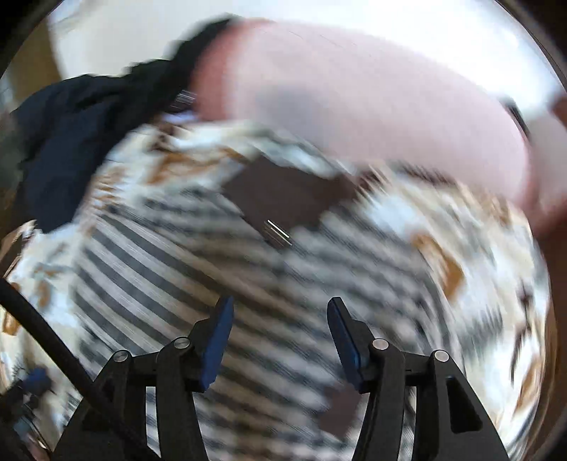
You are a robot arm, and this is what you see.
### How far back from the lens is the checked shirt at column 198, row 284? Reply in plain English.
Around 20.7 centimeters.

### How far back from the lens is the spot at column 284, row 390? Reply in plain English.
Around 16.6 centimeters.

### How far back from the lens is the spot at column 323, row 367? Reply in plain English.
Around 17.7 centimeters.

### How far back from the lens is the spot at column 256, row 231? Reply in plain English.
Around 24.8 centimeters.

